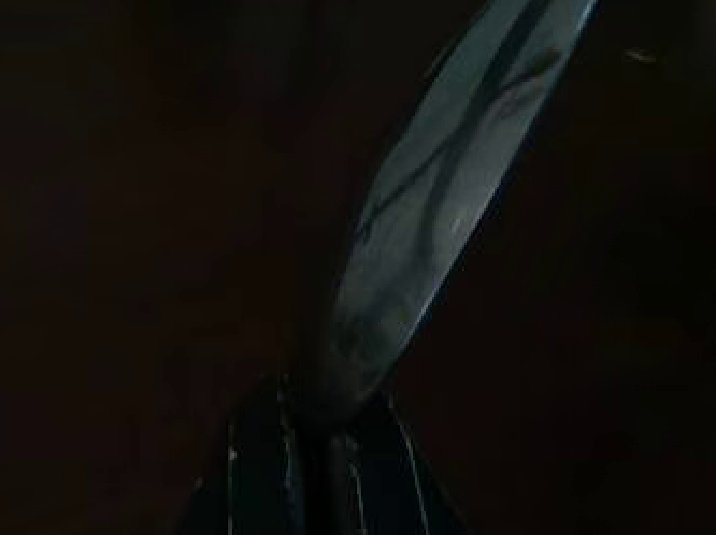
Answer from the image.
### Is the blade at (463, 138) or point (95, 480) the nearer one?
The blade at (463, 138).

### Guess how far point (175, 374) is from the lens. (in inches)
9.8 inches.

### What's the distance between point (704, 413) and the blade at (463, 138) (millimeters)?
245 millimeters.

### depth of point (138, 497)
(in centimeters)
21.8 centimeters.

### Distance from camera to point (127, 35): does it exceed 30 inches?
No.

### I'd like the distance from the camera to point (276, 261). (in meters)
0.296 meters.

